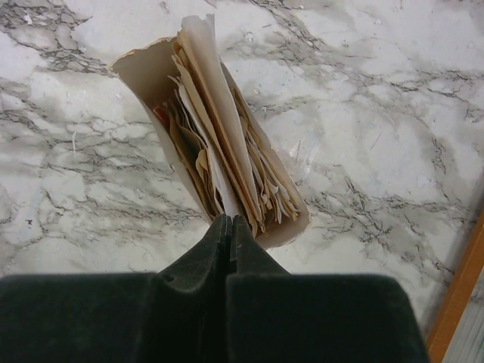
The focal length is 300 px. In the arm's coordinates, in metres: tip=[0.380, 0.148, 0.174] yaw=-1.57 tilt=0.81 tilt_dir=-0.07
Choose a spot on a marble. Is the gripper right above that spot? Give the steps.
Marble: at (364, 90)
Where the gripper would land: (228, 192)
Offset right in the image ≈ 0.142 m
Offset up in the image ≈ 0.103 m
Image right, in the arm's axes = (cos(yaw), sin(yaw)) = (cos(-1.57), sin(-1.57)) = (0.001, -1.000)
Image up, in the arm's axes = (-sin(yaw), cos(yaw)) = (1.000, 0.001)
Move = offset right × image right + offset up × image up = 0.142 × (0.001, -1.000) + 0.103 × (1.000, 0.001) = (0.103, -0.142) m
Goal = tip + move = (0.380, 0.148) + (0.103, -0.142) = (0.483, 0.006) m
Distance to move = √(0.103² + (-0.142)²) = 0.175 m
Lined up (within 0.02 m)? 0.175 ≥ 0.02, so no
